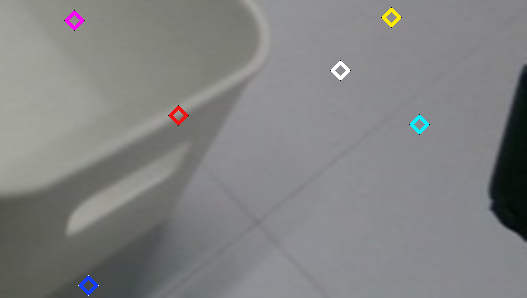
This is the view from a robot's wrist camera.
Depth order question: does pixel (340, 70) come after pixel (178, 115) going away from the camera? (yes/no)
yes

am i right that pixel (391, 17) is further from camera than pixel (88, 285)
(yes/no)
yes

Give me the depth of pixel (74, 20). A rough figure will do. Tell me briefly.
I'd say 228 mm.

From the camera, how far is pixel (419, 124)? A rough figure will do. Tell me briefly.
It's about 298 mm away.

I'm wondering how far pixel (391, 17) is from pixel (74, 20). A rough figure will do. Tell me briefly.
Just about 183 mm.

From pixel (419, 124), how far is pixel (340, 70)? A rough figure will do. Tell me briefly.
About 45 mm, straight-line.

